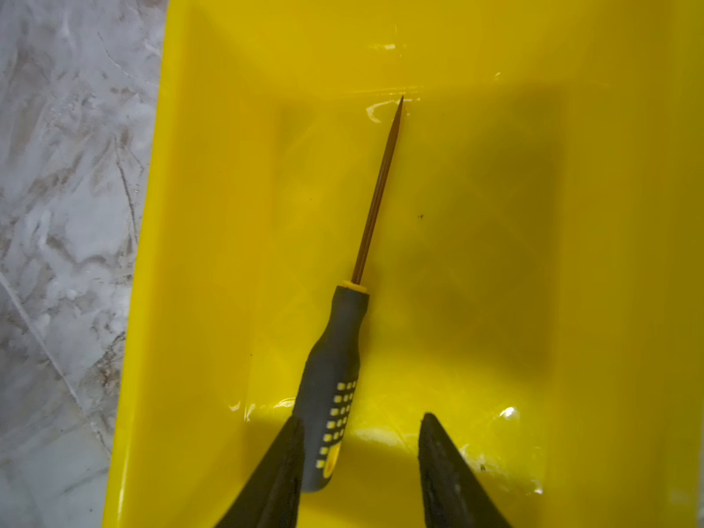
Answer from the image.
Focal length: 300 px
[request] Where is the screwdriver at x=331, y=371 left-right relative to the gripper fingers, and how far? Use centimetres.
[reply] Left by 1.6 cm.
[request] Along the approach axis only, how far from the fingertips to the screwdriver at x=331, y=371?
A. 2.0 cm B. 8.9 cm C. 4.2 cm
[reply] C.
